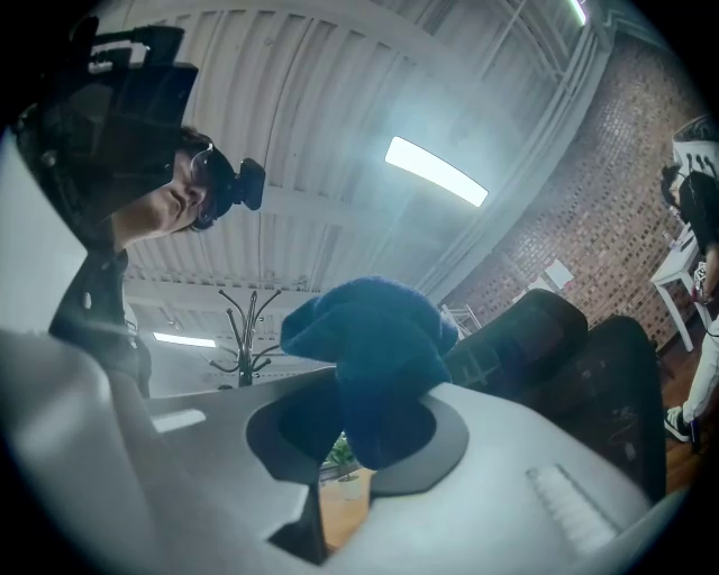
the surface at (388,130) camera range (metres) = 1.25
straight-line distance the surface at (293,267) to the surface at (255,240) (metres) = 0.66
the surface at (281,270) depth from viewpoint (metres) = 2.31
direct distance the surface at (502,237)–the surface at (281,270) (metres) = 3.16
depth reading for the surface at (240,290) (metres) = 2.33
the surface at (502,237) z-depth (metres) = 1.89
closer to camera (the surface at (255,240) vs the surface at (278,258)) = surface at (255,240)
